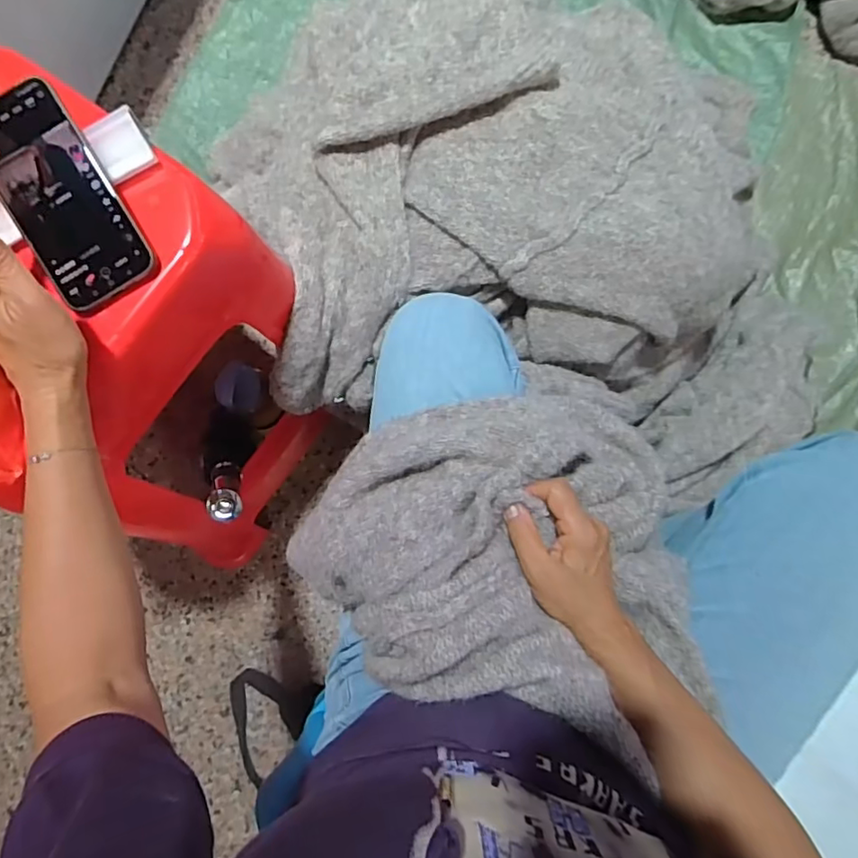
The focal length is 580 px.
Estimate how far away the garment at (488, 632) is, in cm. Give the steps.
Endpoints: (287, 564), (684, 566)
Physical size ≈ 32.6 cm
Size in pixels = √((684 − 287)² + (566 − 564)²) = 397 px
Depth = focal length × physical size ÷ size in pixels = 580 × 32.6 ÷ 397 = 47.6 cm
